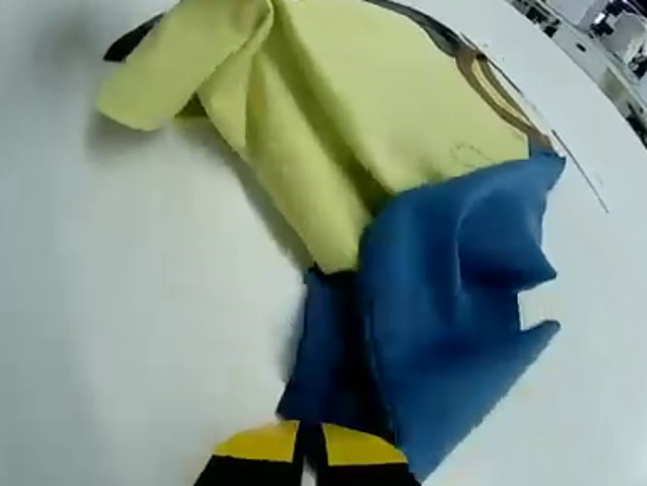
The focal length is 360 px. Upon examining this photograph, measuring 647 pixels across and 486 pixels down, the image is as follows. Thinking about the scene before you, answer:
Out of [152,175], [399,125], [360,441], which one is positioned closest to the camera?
[360,441]

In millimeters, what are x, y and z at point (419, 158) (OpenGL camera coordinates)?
(59, 52, -208)

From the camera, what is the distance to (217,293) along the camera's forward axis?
0.134 m

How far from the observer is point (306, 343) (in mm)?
133

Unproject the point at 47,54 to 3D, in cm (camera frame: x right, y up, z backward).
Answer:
(-20.2, 14.5, -17.8)

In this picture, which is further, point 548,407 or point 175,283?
point 548,407

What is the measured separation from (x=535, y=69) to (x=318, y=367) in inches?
22.27

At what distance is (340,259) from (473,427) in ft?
0.320

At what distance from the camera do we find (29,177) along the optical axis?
13.1 cm

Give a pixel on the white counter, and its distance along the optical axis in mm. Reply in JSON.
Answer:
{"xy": [120, 332], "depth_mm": 114}

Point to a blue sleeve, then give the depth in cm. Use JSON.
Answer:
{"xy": [447, 298], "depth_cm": 15.3}

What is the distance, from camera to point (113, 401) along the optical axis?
101mm

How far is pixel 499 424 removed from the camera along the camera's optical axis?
14.2 cm

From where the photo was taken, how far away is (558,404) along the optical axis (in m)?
0.158

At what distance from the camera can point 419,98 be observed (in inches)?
9.69

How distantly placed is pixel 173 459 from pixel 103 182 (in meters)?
0.124

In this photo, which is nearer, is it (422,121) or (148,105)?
(148,105)

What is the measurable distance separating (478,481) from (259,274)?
0.452ft

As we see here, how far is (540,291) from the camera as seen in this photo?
7.64 inches
